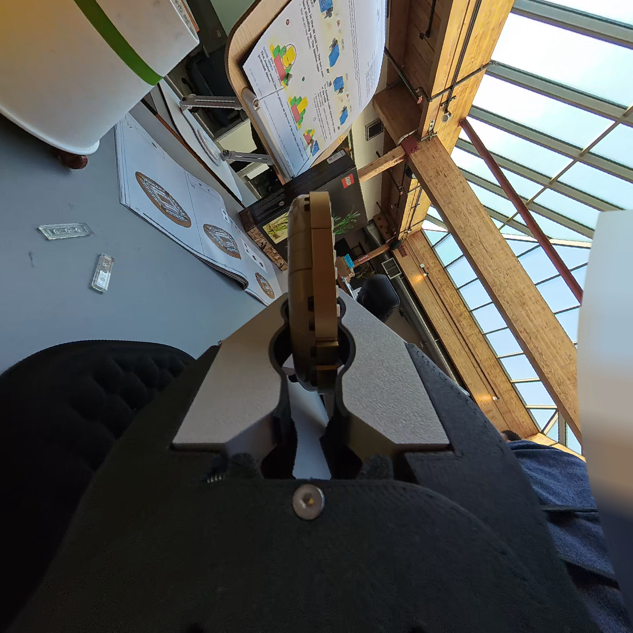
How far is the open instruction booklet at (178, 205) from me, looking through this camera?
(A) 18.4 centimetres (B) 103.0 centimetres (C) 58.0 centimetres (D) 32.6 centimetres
D
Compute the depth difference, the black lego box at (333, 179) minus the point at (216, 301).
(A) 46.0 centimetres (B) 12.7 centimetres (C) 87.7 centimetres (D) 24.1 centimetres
D
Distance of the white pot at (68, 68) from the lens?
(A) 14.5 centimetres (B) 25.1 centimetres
A
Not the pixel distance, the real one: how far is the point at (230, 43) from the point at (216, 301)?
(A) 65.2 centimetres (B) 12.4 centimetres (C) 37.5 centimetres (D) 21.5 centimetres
C
